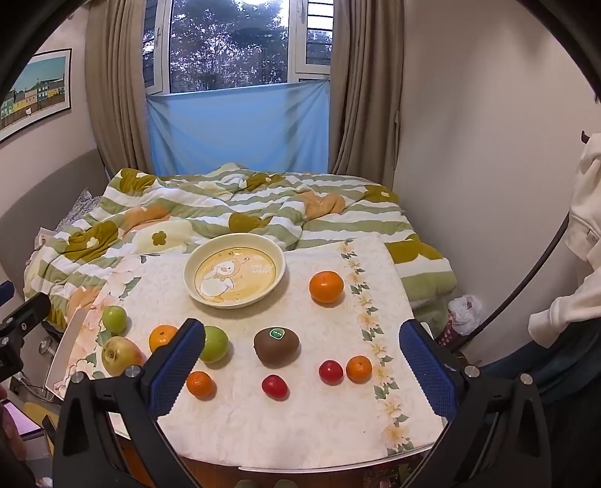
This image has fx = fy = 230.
1. I'd like to know which is nearer the camera: the kiwi located at (x=276, y=347) or the point at (x=311, y=295).
the kiwi located at (x=276, y=347)
2. Give the 3D distance separating the kiwi located at (x=276, y=347) and the yellow apple located at (x=120, y=354).
9.2 inches
3. what depth is the yellow apple located at (x=120, y=354) at
9.2 inches
4. Would you say the point at (x=192, y=314) or the point at (x=477, y=353) is farther from the camera?
the point at (x=477, y=353)
5. Range to the point at (x=291, y=159)?
61.1 inches
6. What depth does the camera see the point at (x=458, y=251) at?
31.4 inches
7. What's the camera's distance to the point at (x=489, y=327)?
23.3 inches
